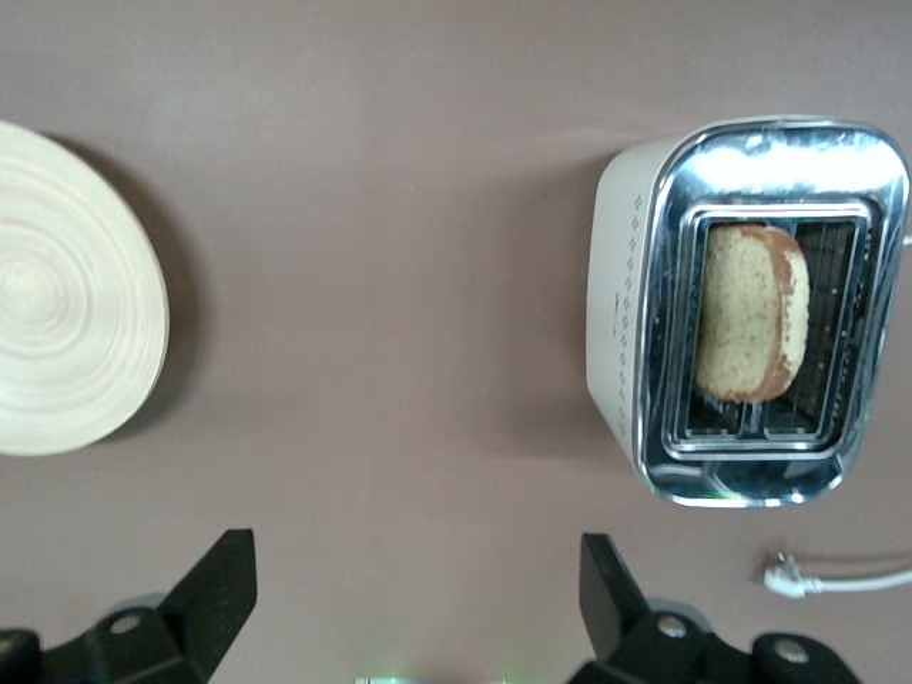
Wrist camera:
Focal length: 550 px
the move, not forward, that aims the claw at the tan bread slice? Give it in centimeters. Answer in a sentence.
Answer: The end effector points straight at the tan bread slice after shifting 18.0 cm right and 4.5 cm up.
the move, not forward, that aims the claw at the toaster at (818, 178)? Give it in centimeters. Answer in a sentence.
Answer: The end effector points straight at the toaster after shifting 21.8 cm right and 13.6 cm up.
How far forward, along the gripper's axis, is the tan bread slice from the tips of the jaws? Give it in centimeters. Answer in a sentence.
Answer: Along the gripper's pointing direction, the tan bread slice lies ahead of the fingertips by 15.6 cm.
